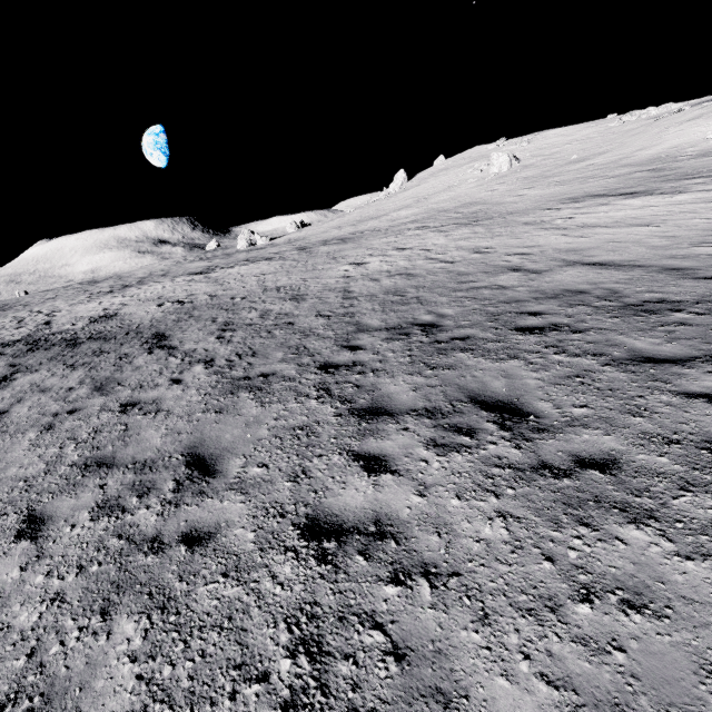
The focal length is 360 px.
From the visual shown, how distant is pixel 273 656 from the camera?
97.3 inches

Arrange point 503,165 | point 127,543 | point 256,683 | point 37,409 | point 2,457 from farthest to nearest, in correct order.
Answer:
point 503,165 > point 37,409 > point 2,457 > point 127,543 > point 256,683

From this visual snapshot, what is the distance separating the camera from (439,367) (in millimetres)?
6316

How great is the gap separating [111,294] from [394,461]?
3594 centimetres

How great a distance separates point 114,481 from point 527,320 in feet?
26.0

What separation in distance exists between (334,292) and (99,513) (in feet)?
37.0

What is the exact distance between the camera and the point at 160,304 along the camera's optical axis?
2019 cm

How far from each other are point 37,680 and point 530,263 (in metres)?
14.2

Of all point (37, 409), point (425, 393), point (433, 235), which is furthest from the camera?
point (433, 235)

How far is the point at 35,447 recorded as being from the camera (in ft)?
20.3

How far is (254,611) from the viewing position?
280cm

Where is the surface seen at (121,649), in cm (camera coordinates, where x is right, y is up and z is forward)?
(-178, -223, 271)

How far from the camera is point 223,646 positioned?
259 centimetres

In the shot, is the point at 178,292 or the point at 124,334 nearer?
the point at 124,334

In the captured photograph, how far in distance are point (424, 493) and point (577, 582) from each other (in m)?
1.41

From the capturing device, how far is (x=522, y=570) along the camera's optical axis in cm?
273

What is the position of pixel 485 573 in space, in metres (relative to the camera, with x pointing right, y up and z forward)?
(1.00, -1.68, 2.75)

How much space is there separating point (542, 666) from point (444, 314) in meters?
7.67

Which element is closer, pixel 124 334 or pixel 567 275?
pixel 567 275

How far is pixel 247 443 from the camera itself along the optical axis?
511 cm

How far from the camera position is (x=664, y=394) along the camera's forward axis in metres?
4.45

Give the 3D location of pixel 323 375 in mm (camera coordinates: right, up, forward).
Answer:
(-637, -378, 6914)

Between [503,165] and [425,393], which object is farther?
[503,165]
